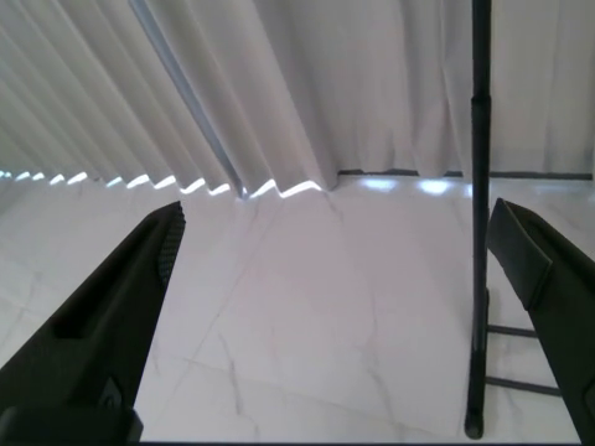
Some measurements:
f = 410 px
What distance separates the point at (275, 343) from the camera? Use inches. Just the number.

48.0

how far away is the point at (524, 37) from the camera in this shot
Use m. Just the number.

1.100

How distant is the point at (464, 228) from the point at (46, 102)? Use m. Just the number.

1.903

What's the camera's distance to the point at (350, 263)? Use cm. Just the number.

134.0

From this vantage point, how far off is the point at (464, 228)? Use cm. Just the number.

129.1

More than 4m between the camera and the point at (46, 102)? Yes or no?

no

